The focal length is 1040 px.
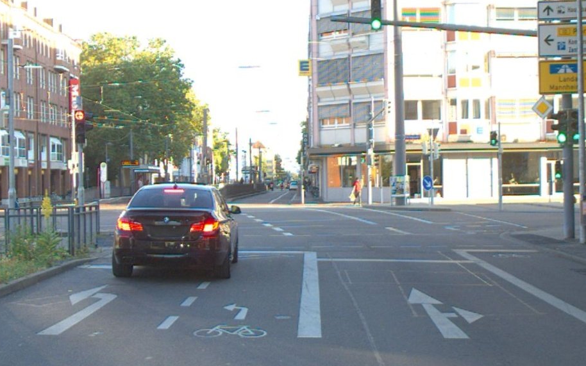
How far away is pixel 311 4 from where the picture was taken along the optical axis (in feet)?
243

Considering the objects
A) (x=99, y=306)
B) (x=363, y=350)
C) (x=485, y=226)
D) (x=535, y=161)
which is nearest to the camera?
(x=363, y=350)

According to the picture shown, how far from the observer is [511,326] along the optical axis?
11.6 metres

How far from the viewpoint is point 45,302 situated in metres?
13.4

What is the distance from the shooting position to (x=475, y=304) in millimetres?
13789

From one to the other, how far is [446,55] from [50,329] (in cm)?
6134

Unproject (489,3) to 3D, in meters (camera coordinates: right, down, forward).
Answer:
(13.39, -11.63, 70.22)

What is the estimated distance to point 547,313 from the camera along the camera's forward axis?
42.1 feet

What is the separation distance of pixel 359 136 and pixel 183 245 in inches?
2212

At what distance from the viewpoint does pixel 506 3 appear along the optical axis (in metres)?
70.3

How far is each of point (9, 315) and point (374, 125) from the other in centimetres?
5916

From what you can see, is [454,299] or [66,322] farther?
[454,299]

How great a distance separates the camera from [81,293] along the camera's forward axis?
14.7m

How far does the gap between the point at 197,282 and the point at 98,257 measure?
478cm

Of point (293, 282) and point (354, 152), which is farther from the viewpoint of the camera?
point (354, 152)

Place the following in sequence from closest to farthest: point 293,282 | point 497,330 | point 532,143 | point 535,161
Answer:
point 497,330
point 293,282
point 532,143
point 535,161

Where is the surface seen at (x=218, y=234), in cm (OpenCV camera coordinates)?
(-115, 76, 1599)

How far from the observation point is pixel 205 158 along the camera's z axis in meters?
75.8

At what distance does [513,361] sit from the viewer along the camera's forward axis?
954cm

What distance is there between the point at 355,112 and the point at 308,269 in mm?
53741

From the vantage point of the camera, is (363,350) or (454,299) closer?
(363,350)

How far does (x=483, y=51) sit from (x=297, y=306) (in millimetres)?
58959

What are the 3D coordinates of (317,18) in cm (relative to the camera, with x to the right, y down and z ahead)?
(177, -1121, 7377)
